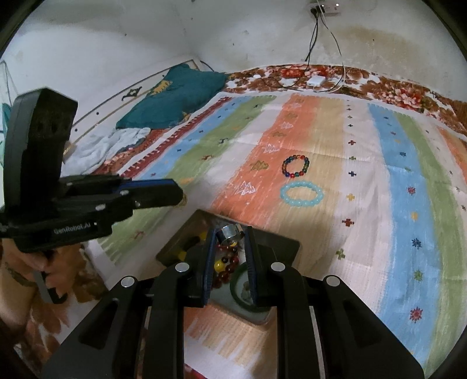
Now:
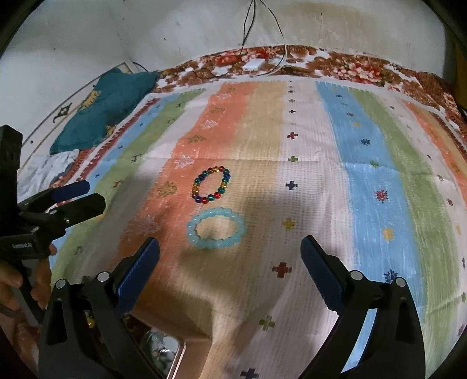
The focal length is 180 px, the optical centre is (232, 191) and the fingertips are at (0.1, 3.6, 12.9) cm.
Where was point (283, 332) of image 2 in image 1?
[350, 262]
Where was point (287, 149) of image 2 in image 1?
[348, 151]
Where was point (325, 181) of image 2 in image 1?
[374, 174]
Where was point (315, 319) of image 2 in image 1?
[370, 256]
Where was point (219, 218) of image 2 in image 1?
[303, 188]
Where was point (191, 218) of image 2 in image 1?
[282, 186]
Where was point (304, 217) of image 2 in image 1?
[360, 195]
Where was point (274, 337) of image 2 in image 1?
[345, 265]
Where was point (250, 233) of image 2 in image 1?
[326, 199]
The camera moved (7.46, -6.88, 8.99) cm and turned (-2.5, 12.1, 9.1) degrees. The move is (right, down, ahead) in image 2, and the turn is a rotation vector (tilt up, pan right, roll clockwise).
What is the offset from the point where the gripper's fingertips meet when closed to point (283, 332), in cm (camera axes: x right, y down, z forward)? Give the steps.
In image 1: (350, 262)
Lens distortion: too large to triangulate
Depth by eye: about 12.4 cm
Right of the camera: about 4.8 cm
Down from the camera: about 13.2 cm
Offset = (right, down, depth) - fingertips = (4.8, 13.2, 12.4) - (0.1, 3.6, 12.9) = (4.7, 9.6, -0.5) cm
Between the fingers? no
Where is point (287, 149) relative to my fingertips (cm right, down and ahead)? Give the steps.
In image 1: (348, 151)
Lens distortion: too large to triangulate
Depth by eye: about 28.7 cm
Right of the camera: about 9.3 cm
Down from the camera: about -7.1 cm
Offset = (right, down, depth) - fingertips = (9.3, -7.1, 28.7) - (0.1, 3.6, 12.9) = (9.2, -10.7, 15.8) cm
Between the fingers? no
